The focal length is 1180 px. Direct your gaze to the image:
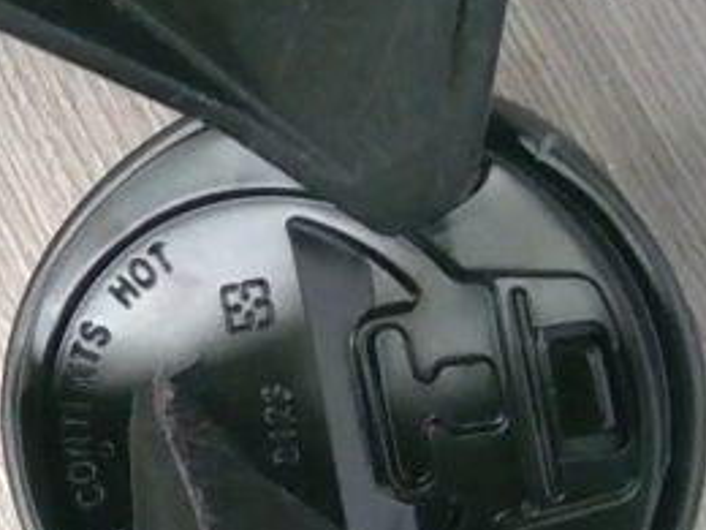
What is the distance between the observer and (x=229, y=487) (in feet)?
0.34

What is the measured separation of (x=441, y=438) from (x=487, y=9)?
54 mm

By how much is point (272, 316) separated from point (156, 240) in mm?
18

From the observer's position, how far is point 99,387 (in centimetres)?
14.9

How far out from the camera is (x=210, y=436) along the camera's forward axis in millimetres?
121

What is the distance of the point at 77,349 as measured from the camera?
0.15 meters

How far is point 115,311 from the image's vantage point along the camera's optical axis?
0.486ft

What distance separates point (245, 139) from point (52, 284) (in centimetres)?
4.0

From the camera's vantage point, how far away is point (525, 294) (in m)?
0.15

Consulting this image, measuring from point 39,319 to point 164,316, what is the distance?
1.7cm

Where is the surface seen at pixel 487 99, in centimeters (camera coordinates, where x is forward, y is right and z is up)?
(12.8, 1.3, 1.7)

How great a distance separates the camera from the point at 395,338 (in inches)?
5.77

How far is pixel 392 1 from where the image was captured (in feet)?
0.39

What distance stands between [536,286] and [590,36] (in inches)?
4.94

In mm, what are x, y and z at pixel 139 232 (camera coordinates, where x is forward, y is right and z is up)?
(148, -27, 4)

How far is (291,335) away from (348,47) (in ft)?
0.13

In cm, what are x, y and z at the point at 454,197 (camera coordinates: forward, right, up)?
(13.8, 1.0, 0.8)

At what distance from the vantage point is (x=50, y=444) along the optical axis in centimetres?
15.0
